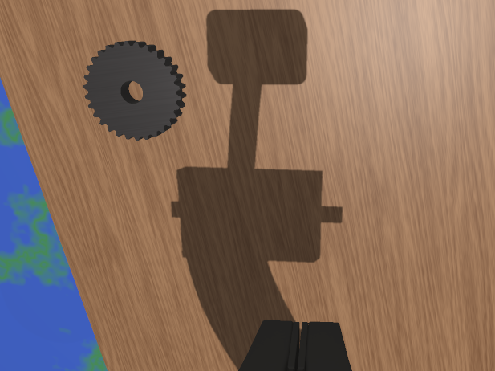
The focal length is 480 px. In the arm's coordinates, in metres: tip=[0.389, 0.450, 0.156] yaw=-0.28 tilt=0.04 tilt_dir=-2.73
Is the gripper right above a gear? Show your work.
Gear: pixel (117, 95)
Where the gripper would land: (326, 170)
Gap right in the image ≈ -0.124 m
Gap up in the image ≈ 0.045 m
Image right, in the arm's axes = (cos(yaw), sin(yaw)) = (cos(-0.28), sin(-0.28)) = (0.961, -0.276)
Image up, in the arm's axes = (-sin(yaw), cos(yaw)) = (0.276, 0.961)
Move = gap right * image right + gap up * image up = -0.124 * (0.961, -0.276) + 0.045 * (0.276, 0.961) = (-0.107, 0.077) m
New position = tip + move = (0.389, 0.450) + (-0.107, 0.077) = (0.282, 0.527) m
Length of the move = sqrt((-0.107)^2 + 0.077^2) = 0.132 m
Lined up (within 0.02 m)? 0.132 >= 0.02, so no
